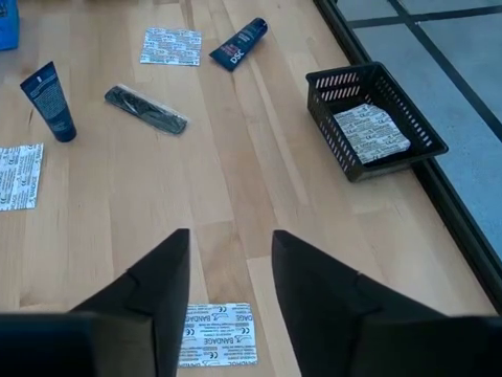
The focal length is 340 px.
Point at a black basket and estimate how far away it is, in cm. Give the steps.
Pixel: (348, 87)
Endpoints: (326, 141), (407, 95)
Size in pixels = sqrt((407 - 326)**2 + (141 - 95)**2) = 93 px
Actual size ~ 11.7 cm
Distance from the camera = focal length * actual size / size in pixels = 340 * 11.7 / 93 = 42.8 cm
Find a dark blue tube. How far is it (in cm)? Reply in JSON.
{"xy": [42, 88], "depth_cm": 37.0}
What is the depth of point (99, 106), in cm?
47.2
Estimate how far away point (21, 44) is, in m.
0.533
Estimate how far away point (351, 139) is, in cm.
43.5
